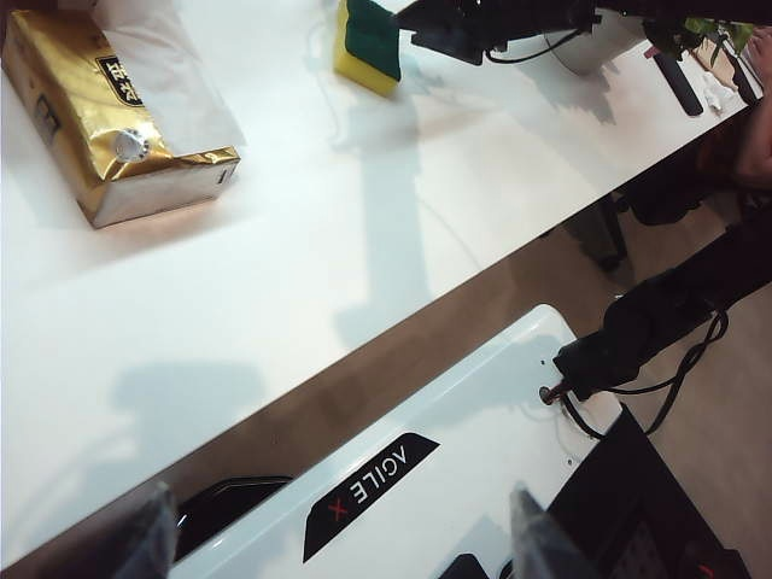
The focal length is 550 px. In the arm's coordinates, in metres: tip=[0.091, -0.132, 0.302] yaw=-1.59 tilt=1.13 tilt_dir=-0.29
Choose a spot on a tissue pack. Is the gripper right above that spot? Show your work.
Tissue pack: at (70, 81)
Going straight down, the gripper lands: below the image
Offset right in the image ≈ -0.112 m
Offset up in the image ≈ 0.277 m
Image right, in the arm's axes = (cos(yaw), sin(yaw)) = (cos(-1.59), sin(-1.59)) = (-0.019, -1.000)
Image up, in the arm's axes = (-sin(yaw), cos(yaw)) = (1.000, -0.019)
Move = offset right · image right + offset up · image up = -0.112 · (-0.019, -1.000) + 0.277 · (1.000, -0.019) = (0.279, 0.107) m
New position = tip + move = (0.091, -0.132) + (0.279, 0.107) = (0.370, -0.025) m
Length of the move = √(0.279² + 0.107²) = 0.299 m
Lined up (within 0.02 m)? 0.299 ≥ 0.02, so no
